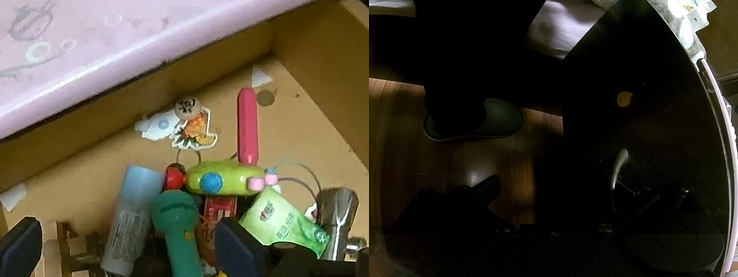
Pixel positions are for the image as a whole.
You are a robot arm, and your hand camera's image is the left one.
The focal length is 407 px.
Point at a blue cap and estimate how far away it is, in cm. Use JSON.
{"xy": [140, 186], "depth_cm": 32.7}
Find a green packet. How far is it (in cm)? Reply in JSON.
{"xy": [282, 222], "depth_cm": 28.9}
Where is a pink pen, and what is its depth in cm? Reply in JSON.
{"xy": [247, 124], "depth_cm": 37.5}
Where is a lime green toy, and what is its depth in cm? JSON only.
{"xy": [219, 178], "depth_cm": 29.6}
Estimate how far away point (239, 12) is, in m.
0.223
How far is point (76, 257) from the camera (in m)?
0.326
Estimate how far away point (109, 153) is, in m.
0.411
